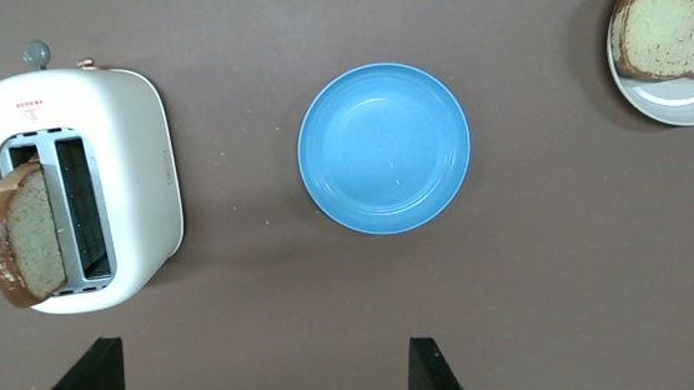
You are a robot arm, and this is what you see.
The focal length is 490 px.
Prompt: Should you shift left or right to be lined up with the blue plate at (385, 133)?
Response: Pretty sure it's right.

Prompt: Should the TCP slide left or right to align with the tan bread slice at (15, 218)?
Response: Going by the photo, left.

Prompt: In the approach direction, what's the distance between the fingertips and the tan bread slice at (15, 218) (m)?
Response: 0.209 metres in the pointing direction.

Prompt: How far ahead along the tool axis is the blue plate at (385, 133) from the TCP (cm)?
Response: Something like 41.5 centimetres.

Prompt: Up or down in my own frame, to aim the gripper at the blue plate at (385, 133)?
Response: Go up.

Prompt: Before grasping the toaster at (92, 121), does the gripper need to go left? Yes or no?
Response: Yes

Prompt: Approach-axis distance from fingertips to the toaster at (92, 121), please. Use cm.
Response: 26.0 centimetres along the approach axis.

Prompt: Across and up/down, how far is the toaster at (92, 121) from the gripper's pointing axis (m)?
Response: Go 0.168 metres left and 0.076 metres up.

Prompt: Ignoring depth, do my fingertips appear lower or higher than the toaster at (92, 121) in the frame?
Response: In the frame, the fingertips appear lower than the toaster at (92, 121).

